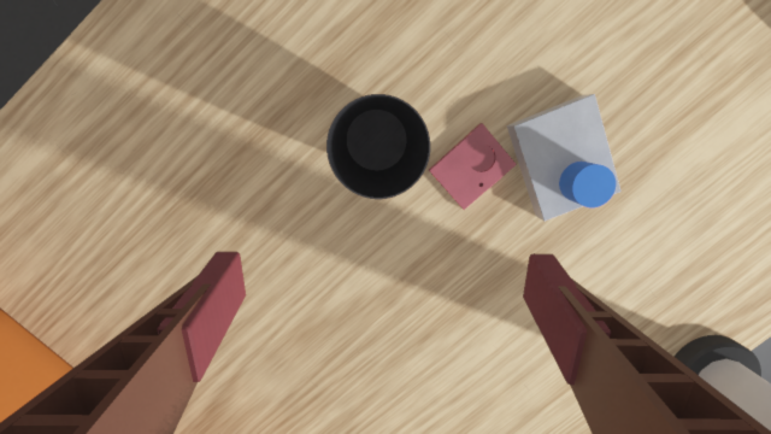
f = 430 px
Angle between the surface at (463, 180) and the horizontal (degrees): 0
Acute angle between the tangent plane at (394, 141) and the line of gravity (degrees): 90
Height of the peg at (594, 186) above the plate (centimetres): 3
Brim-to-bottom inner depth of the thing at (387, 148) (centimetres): 10
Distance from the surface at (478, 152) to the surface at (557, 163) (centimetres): 7
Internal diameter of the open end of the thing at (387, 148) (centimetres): 7
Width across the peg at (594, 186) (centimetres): 4
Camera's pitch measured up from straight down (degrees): 13
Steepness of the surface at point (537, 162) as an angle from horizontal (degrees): 0
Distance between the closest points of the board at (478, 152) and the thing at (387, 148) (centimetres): 3
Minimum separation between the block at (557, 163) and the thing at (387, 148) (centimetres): 9
